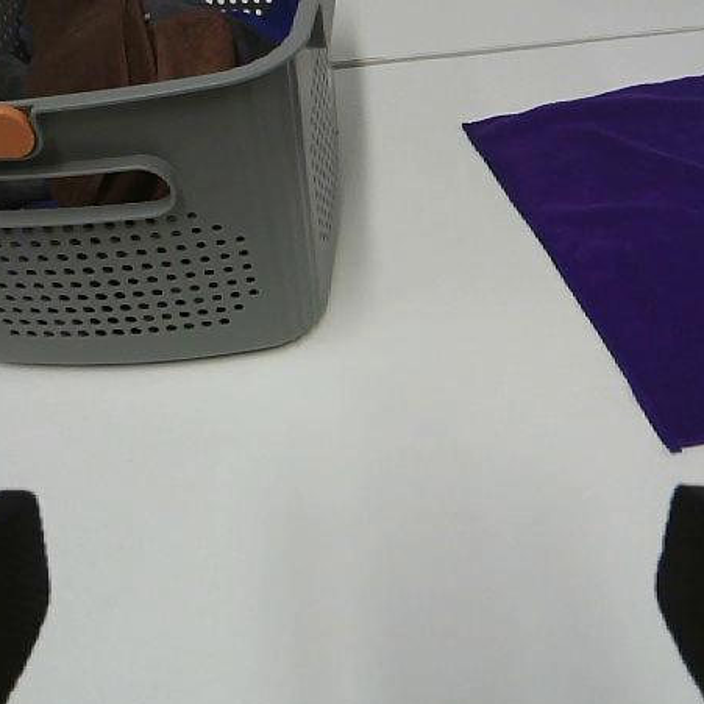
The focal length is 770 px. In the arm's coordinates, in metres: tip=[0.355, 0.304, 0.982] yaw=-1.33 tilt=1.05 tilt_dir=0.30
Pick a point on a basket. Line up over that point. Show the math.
Basket: pixel (125, 234)
Spot straight below the gripper: below the picture
Error right in the picture ≈ -0.128 m
Error up in the picture ≈ 0.238 m
Picture right, in the arm's axes = (cos(yaw), sin(yaw)) = (cos(-1.33), sin(-1.33)) = (0.238, -0.971)
Picture up, in the arm's axes = (-sin(yaw), cos(yaw)) = (0.971, 0.238)
Move = error right × picture right + error up × picture up = -0.128 × (0.238, -0.971) + 0.238 × (0.971, 0.238) = (0.201, 0.181) m
New position = tip + move = (0.355, 0.304) + (0.201, 0.181) = (0.556, 0.485) m
Distance to move = √(0.201² + 0.181²) = 0.270 m
Lined up to begin with (within 0.02 m)? 0.270 ≥ 0.02, so no
